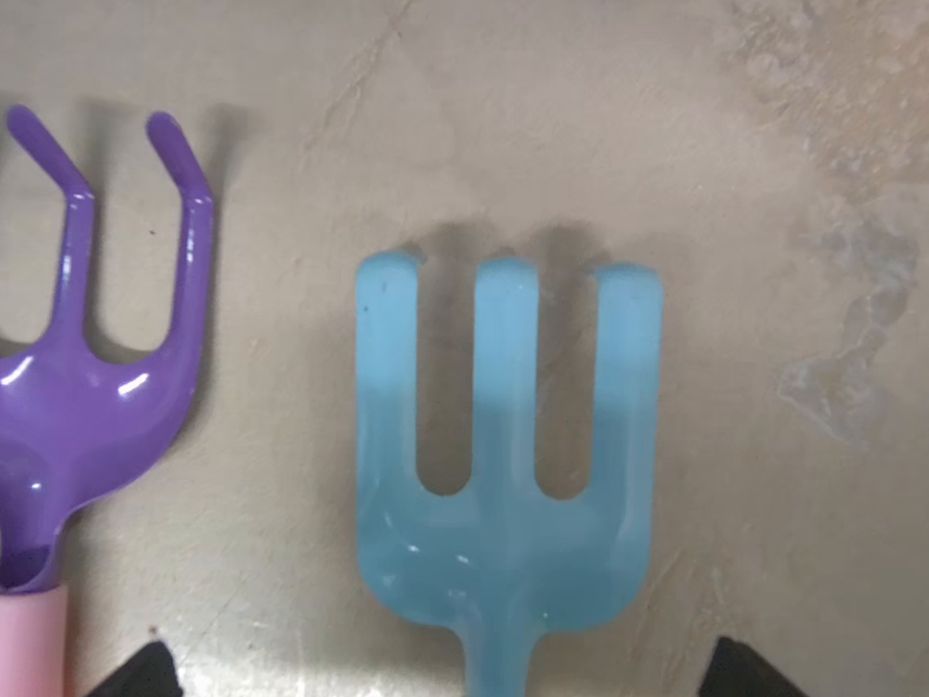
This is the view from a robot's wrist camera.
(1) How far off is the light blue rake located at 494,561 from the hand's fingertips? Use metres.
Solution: 0.030
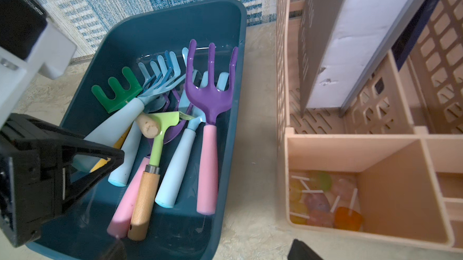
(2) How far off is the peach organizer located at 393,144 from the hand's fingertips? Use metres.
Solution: 0.148
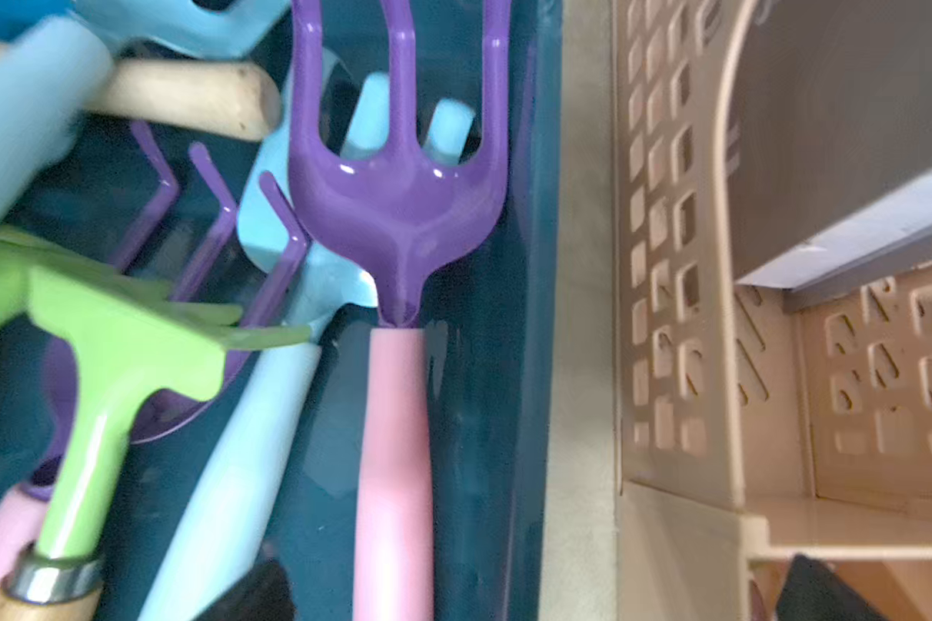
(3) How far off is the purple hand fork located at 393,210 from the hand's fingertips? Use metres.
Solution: 0.125
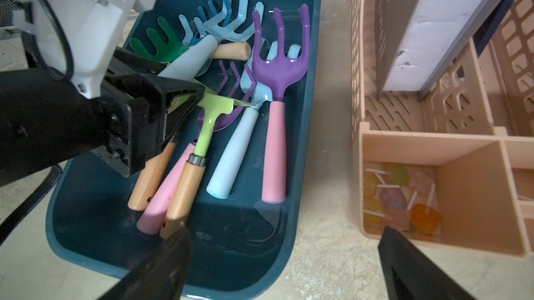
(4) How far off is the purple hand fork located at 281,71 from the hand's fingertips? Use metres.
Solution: 0.194
